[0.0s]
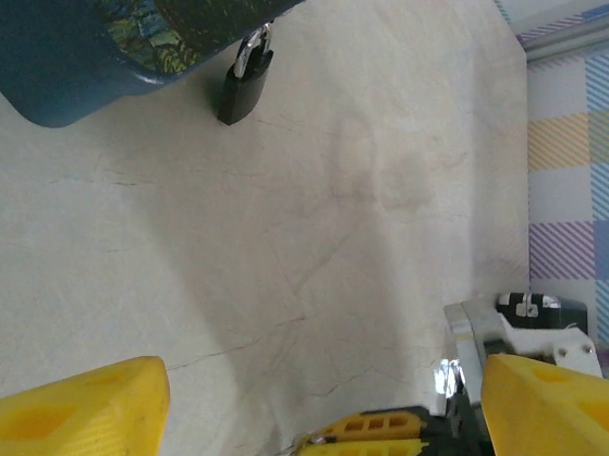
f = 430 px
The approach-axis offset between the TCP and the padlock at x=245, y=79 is 130 millimeters.
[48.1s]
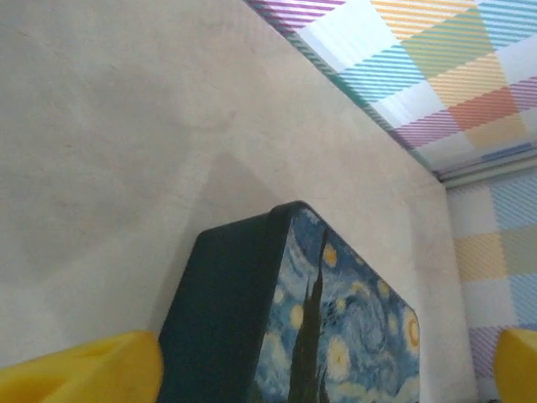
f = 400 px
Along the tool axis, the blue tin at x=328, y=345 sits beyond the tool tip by 86 millimeters.
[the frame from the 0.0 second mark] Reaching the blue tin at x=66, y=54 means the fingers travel 67 millimeters left, 62 millimeters up and 50 millimeters forward.
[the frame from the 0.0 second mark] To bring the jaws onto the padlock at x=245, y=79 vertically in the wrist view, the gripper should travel 45 millimeters up.
